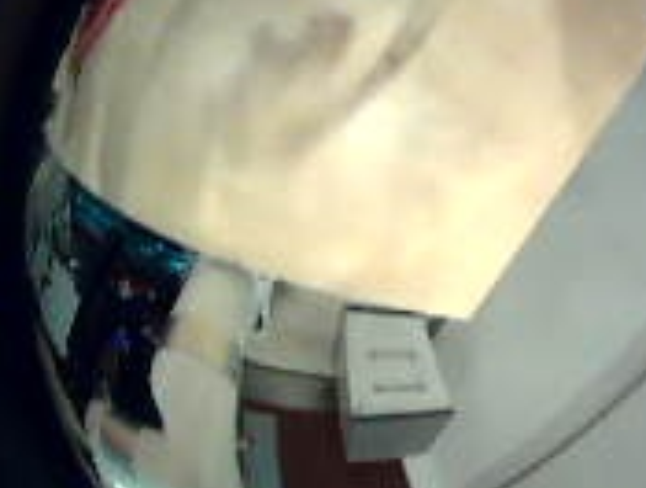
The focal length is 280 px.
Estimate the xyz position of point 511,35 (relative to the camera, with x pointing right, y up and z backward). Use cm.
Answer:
(14.1, 20.3, -18.1)

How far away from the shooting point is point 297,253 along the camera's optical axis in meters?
0.344

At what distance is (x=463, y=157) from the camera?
0.839 ft

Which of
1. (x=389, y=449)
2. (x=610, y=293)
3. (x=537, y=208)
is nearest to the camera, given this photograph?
(x=537, y=208)

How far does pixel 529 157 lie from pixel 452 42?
6.00 inches

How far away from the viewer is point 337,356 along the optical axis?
1551mm

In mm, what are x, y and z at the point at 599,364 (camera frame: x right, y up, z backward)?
(615, -340, -418)

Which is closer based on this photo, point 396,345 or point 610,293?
point 610,293

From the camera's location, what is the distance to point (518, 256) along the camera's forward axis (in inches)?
31.79

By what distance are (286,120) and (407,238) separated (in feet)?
0.577

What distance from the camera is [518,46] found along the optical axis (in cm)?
18.4

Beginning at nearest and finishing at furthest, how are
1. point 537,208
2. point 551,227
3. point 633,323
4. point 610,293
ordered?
point 537,208, point 633,323, point 610,293, point 551,227

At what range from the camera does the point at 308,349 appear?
1.624 m

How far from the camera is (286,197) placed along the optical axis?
31.0 cm

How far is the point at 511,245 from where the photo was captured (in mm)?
304

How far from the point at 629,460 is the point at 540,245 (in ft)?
2.331

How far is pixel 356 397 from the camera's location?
996 millimetres

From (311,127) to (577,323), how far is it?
0.772 metres

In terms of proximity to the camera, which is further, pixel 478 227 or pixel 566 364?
pixel 566 364

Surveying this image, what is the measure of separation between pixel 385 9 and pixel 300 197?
19.0 cm

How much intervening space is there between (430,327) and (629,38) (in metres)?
1.413

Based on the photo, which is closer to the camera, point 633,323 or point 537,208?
point 537,208

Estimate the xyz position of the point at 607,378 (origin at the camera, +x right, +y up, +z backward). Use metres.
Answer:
(0.610, -0.374, -0.389)
